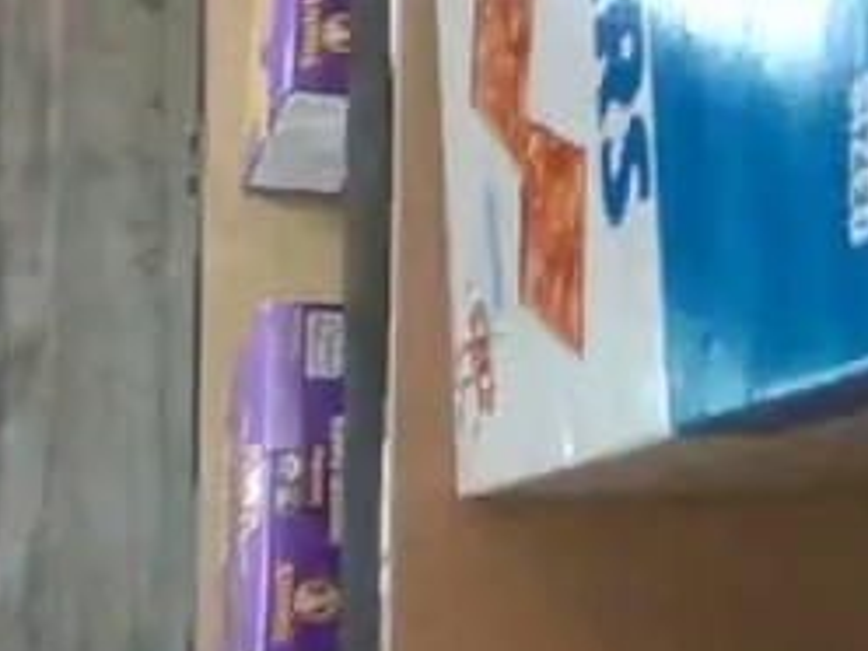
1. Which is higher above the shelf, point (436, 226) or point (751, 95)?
point (751, 95)
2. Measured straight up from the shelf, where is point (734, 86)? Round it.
16 centimetres
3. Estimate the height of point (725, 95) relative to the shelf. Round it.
16 centimetres
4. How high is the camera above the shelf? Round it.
34 centimetres
